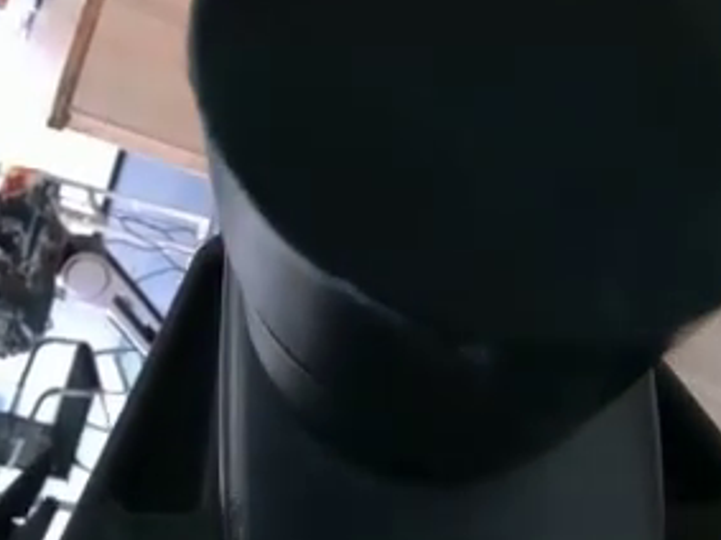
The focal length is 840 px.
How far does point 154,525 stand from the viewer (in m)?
0.079

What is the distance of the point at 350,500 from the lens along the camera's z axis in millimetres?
68

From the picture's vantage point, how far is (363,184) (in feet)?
0.146

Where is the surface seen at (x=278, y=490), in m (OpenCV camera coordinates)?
(-0.007, 0.018, 0.069)

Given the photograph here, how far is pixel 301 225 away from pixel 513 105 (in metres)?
0.013

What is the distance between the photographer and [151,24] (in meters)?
0.814

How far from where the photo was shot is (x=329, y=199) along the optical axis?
4.4cm

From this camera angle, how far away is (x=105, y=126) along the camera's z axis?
82.2 cm

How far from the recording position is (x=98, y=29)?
79.9 centimetres

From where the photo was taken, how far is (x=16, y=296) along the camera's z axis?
5.329ft

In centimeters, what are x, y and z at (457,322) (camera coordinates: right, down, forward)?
(0.5, 0.3, 4.3)

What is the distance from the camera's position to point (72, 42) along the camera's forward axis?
2.618ft

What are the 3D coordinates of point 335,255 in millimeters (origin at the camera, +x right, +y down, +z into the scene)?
(-1, -1, 43)
